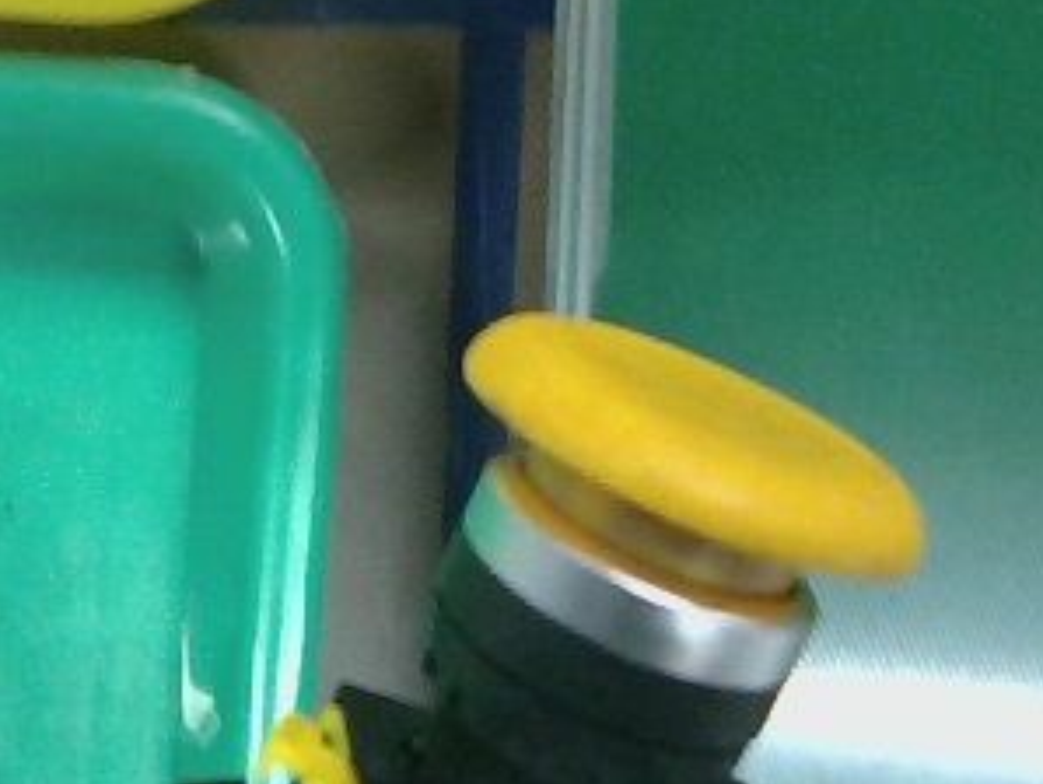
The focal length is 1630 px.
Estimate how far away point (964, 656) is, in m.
0.20
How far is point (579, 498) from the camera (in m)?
0.13
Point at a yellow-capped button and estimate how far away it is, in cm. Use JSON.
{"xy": [743, 470], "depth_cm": 12.5}
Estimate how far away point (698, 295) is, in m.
0.19
